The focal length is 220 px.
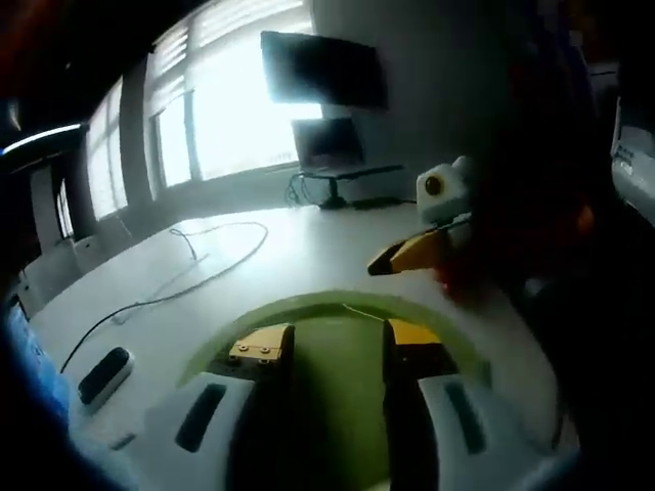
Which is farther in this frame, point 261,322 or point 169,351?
point 169,351

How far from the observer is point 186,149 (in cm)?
140.6

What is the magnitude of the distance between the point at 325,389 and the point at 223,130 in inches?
66.44

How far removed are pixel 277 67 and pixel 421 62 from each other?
0.73m

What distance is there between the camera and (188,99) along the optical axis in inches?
48.25

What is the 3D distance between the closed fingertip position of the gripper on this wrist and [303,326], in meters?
0.02

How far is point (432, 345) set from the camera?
0.08 meters

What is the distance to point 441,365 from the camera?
0.07 m

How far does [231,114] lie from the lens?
49.04 inches

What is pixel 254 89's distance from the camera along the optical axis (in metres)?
1.15

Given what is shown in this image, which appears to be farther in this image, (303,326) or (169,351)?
(169,351)

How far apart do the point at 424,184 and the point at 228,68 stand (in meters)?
1.72

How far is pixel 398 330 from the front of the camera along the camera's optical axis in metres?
0.10

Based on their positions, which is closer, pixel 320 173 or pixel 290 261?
pixel 290 261

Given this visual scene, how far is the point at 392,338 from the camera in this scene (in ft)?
0.30

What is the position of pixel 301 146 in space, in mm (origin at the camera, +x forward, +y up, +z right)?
(878, 396, -139)

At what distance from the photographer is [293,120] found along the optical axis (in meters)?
0.86

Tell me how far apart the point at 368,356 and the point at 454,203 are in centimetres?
20.0

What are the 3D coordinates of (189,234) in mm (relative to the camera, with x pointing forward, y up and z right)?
(687, 11, -540)

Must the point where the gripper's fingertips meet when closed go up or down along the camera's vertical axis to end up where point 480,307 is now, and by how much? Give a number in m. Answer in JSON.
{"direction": "down", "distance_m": 0.035}

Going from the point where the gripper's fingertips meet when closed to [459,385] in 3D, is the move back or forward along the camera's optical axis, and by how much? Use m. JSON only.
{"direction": "back", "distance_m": 0.071}

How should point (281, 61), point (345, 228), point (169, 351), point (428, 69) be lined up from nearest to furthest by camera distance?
1. point (169, 351)
2. point (345, 228)
3. point (281, 61)
4. point (428, 69)

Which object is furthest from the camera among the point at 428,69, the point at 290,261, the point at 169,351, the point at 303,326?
the point at 428,69

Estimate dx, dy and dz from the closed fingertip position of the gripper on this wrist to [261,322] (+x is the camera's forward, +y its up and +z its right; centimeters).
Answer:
(1.1, -0.8, -4.7)

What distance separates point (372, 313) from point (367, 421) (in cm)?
7.3

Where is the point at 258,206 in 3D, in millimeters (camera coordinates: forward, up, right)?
(1466, 225, -532)

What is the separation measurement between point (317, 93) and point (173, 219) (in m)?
1.77
